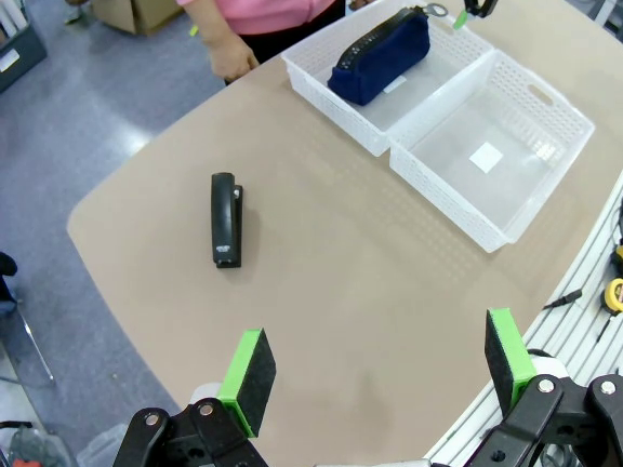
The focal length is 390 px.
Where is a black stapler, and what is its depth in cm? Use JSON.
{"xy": [225, 219], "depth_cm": 47.1}
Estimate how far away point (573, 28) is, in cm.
77.1
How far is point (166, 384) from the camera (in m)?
0.428
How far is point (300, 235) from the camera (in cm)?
52.0
